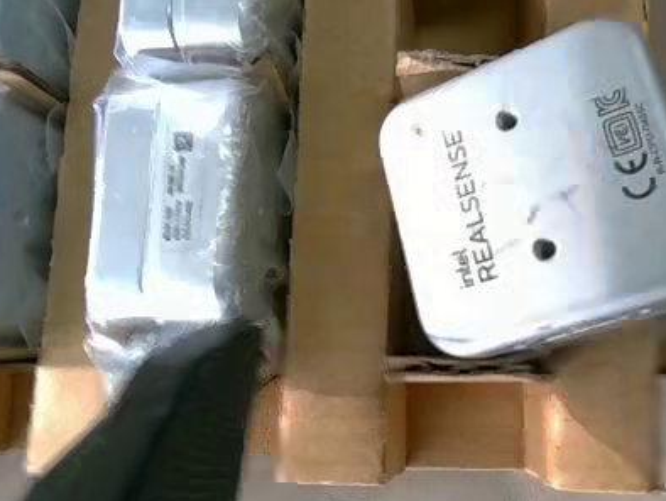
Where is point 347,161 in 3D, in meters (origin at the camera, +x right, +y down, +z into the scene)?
(0.003, -0.015, 0.115)

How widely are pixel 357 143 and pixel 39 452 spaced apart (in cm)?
7.5

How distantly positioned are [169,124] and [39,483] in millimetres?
60

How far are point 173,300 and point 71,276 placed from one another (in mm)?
27

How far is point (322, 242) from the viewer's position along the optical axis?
114mm

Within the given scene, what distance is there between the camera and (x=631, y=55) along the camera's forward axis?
0.300 feet

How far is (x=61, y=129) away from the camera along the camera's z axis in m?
0.127

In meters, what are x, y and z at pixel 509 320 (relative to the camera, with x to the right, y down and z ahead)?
(0.024, 0.010, 0.089)

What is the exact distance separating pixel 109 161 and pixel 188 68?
19 millimetres

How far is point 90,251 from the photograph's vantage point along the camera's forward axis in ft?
0.355

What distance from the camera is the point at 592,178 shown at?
0.290 feet

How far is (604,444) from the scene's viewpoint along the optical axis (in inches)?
3.93

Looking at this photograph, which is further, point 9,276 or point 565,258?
point 9,276

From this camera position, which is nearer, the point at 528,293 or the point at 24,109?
the point at 528,293

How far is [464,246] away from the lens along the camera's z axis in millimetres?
94

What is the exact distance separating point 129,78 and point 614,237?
0.079 meters

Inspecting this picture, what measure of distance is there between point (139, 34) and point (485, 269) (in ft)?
0.223

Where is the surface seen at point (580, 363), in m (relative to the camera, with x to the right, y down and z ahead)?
(0.040, 0.018, 0.103)

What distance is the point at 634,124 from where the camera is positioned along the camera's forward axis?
89 mm

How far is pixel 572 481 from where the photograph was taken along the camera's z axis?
10.0 centimetres
